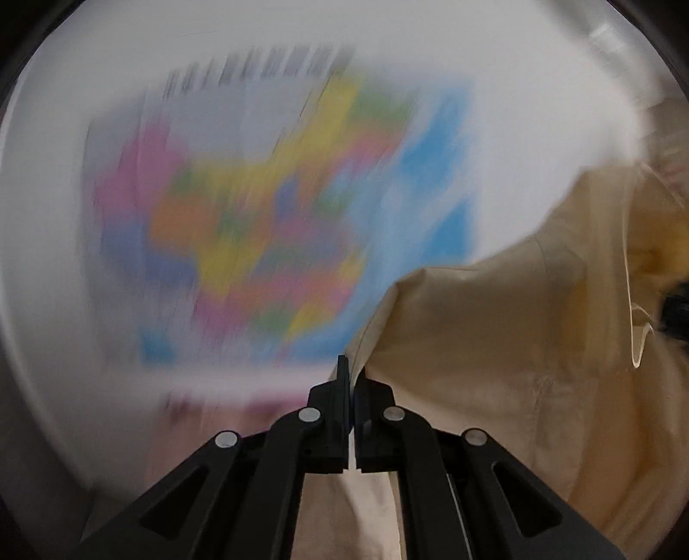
Give the depth of the spot at (389, 131) relative to the camera. (in m) Answer in a sentence. -> The spot at (389, 131) sits about 0.42 meters away.
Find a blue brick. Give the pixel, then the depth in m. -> I can't spot any blue brick.
camera to the spot at (505, 105) distance pls
(in m) Answer in a sentence. -> It's 0.42 meters away.
How far away from the viewer does the coloured wall map @ (276, 224) sit in m? Tell me briefly. -> About 0.45 meters from the camera.
